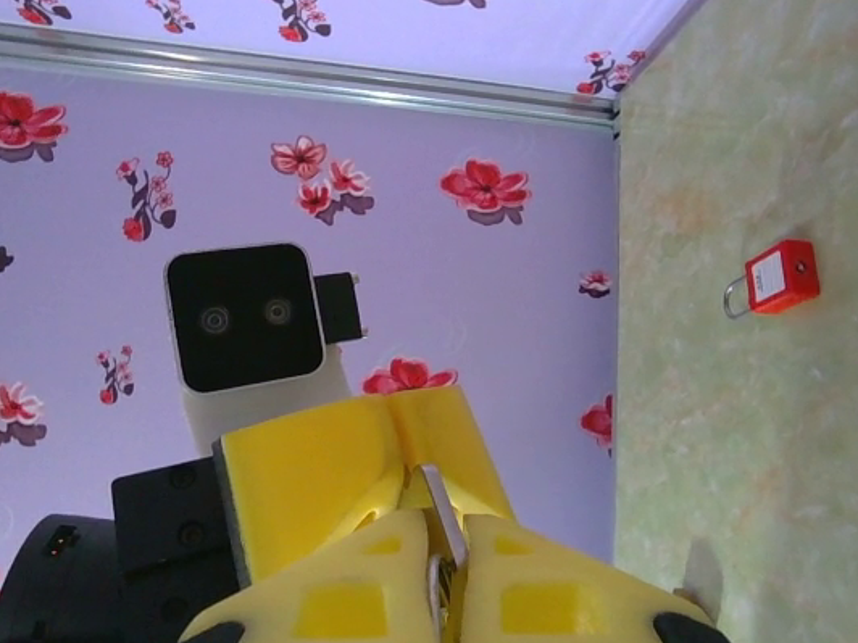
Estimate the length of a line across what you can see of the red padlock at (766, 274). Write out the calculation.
True span ≈ 4.1 cm
Opposite edges: (758, 255), (782, 309)
Span in pixels = √((782 − 758)² + (309 − 255)²) = 59 px
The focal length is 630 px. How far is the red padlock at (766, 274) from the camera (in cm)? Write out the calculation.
Depth = focal length × true span / span in pixels = 630 × 4.1 / 59 = 43.8 cm
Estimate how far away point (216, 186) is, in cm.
77.5
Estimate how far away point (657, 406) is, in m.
0.606
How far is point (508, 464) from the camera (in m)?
0.773
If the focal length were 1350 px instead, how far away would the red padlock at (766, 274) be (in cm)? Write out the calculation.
Depth = focal length × true span / span in pixels = 1350 × 4.1 / 59 = 93.8 cm
